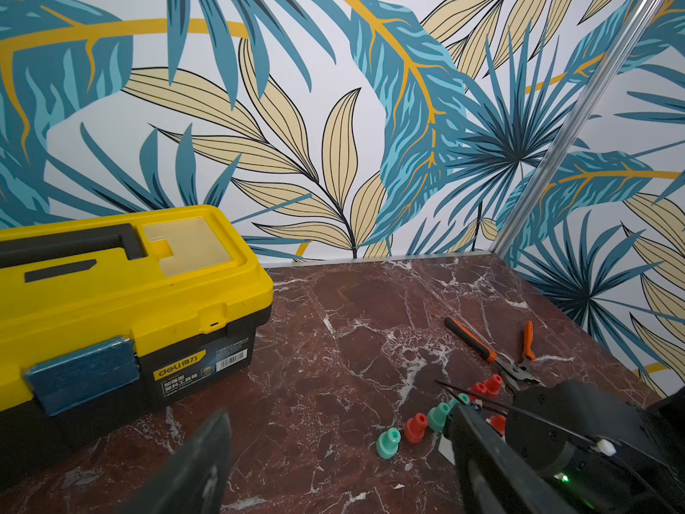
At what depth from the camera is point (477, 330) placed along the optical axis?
0.620m

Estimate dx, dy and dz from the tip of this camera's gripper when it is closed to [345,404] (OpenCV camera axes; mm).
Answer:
(4, 151, 325)

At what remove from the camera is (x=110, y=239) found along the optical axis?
31.0 centimetres

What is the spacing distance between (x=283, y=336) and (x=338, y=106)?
390 mm

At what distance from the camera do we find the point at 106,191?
44.6 cm

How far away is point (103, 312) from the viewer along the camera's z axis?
238mm

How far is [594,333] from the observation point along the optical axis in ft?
2.472

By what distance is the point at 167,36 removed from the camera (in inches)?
14.88

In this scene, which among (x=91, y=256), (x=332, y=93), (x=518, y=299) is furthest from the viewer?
(x=518, y=299)

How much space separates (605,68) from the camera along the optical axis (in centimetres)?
69.0

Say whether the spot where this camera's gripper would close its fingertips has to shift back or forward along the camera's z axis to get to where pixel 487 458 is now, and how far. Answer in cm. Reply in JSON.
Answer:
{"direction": "back", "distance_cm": 2.3}

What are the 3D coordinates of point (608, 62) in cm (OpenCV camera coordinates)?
(63.3, -43.3, 68.3)

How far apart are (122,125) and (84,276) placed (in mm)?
256

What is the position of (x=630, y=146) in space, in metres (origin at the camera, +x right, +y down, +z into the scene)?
(0.672, -0.241, 0.670)

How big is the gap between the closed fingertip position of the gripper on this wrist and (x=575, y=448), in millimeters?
187

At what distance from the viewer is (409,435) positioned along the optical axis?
0.399 m

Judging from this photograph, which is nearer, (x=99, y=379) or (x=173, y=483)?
(x=173, y=483)

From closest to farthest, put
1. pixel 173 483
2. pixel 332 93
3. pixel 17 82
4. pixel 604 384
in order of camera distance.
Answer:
pixel 173 483, pixel 17 82, pixel 332 93, pixel 604 384

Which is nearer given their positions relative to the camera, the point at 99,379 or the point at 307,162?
the point at 99,379

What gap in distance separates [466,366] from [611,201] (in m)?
0.563

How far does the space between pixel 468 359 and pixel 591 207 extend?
21.31 inches

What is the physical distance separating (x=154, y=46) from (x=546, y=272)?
1019 mm

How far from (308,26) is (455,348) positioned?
1.895 feet

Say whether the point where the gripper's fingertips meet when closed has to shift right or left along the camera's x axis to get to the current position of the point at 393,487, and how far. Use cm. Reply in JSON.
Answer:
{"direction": "right", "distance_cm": 6.3}

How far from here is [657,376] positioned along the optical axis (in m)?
0.651

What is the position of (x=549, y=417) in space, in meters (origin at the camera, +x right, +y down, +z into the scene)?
(0.152, 0.110, 0.212)

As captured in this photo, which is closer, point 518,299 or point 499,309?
point 499,309
